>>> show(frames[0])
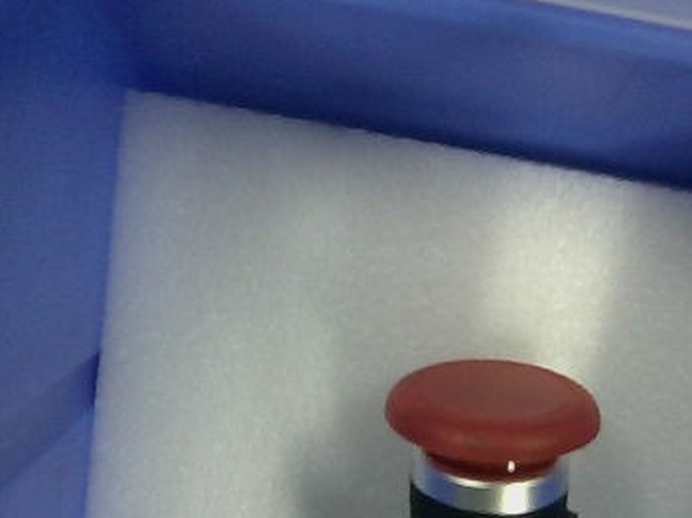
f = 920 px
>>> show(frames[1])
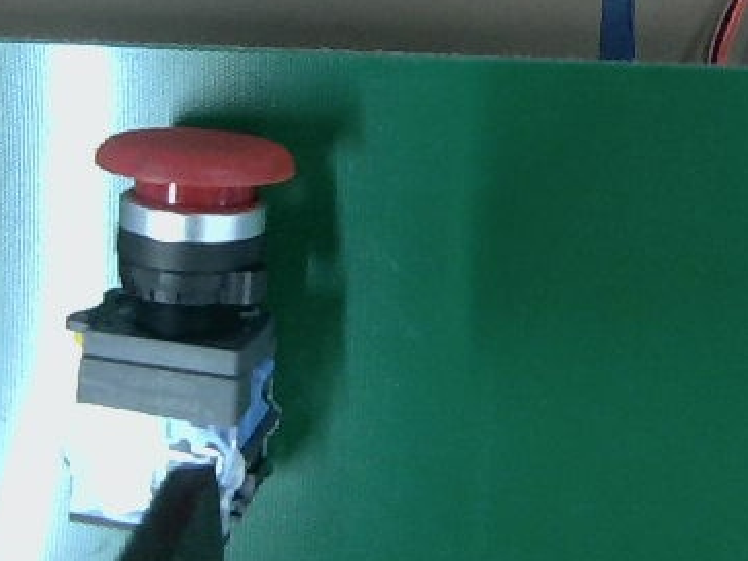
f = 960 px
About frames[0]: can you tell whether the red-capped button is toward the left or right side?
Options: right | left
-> right
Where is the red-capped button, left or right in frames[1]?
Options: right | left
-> left
